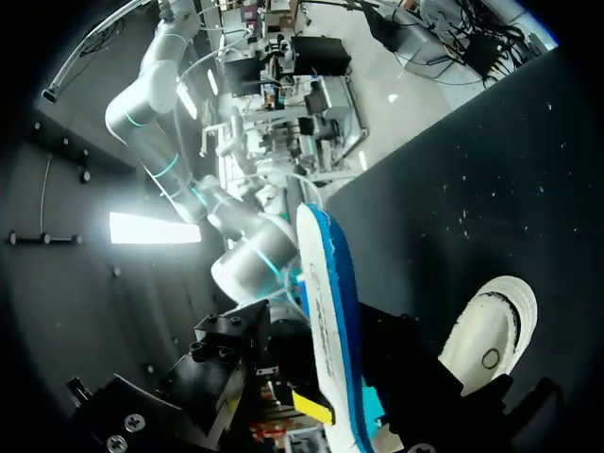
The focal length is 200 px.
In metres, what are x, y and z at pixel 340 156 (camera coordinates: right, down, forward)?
(0.365, -0.854, 2.118)

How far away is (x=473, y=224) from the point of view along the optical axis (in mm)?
149

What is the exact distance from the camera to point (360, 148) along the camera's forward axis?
5.786 feet

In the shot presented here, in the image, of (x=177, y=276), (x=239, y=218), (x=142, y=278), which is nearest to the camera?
(x=239, y=218)

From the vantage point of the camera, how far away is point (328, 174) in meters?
1.342

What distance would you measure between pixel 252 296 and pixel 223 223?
207mm

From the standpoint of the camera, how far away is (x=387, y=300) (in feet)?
1.180

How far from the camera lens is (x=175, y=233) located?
2.288 m

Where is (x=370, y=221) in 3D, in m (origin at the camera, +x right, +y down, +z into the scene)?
(0.125, -0.022, 0.387)

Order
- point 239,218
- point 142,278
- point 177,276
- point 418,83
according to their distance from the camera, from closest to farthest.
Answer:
1. point 239,218
2. point 418,83
3. point 142,278
4. point 177,276

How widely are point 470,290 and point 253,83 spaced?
2.276 metres

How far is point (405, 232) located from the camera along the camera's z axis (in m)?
0.277

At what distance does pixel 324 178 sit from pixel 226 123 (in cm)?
121.6

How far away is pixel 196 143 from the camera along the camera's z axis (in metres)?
3.751

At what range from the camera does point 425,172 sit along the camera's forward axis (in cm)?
20.8

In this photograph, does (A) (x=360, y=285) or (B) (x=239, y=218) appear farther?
(A) (x=360, y=285)

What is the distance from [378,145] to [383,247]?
1.398 metres

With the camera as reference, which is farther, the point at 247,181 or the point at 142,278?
the point at 142,278

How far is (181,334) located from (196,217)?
144.65 inches

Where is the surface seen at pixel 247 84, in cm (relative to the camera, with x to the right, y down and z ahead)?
(-62.5, -153.5, 158.9)

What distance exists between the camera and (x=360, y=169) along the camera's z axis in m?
1.870

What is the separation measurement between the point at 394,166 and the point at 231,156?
1.243m

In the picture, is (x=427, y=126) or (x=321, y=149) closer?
(x=427, y=126)
